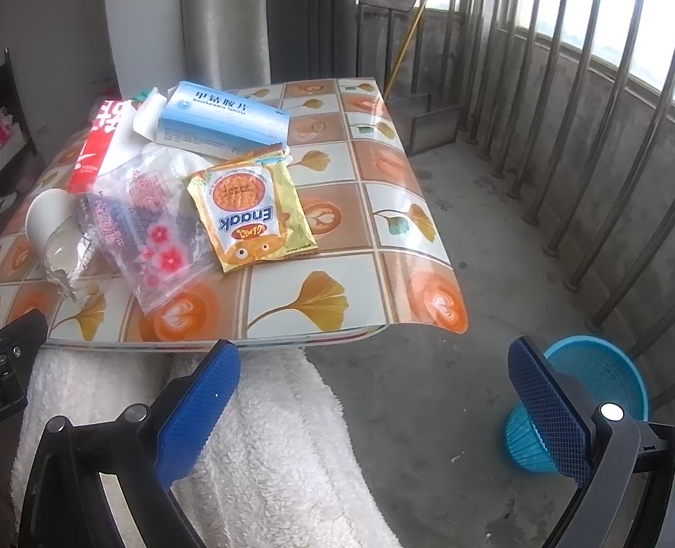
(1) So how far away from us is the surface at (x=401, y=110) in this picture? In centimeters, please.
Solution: roughly 124.3 cm
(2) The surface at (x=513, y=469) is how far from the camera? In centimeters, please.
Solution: roughly 50.8 cm
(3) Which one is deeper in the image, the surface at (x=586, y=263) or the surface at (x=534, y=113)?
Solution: the surface at (x=534, y=113)
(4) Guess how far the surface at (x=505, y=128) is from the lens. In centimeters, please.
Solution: roughly 106.9 cm
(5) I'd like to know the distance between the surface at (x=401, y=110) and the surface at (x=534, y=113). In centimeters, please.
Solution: roughly 56.0 cm
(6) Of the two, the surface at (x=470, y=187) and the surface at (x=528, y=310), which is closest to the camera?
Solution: the surface at (x=528, y=310)
